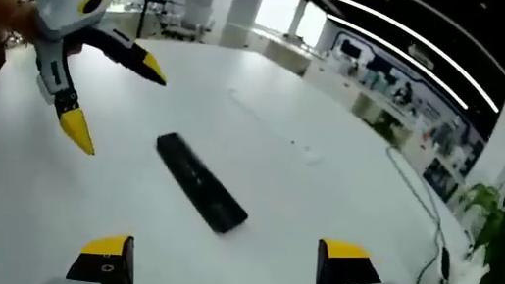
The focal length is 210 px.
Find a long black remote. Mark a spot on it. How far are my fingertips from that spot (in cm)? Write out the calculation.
Where the fingertips would meet: pixel (241, 224), depth ≈ 12.8 cm
Long black remote: pixel (217, 206), depth ≈ 20.7 cm
Forward = object depth − fingertip depth = 20.7 − 12.8 = 7.9 cm
Right of the fingertips ≈ -1.8 cm
Down from the fingertips ≈ 1.3 cm
Total distance = √(forward² + right² + down²) = √(7.9² + (-1.8)² + 1.3²) = 8.2 cm
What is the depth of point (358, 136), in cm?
56.5
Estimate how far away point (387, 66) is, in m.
3.329
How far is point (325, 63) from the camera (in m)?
2.400
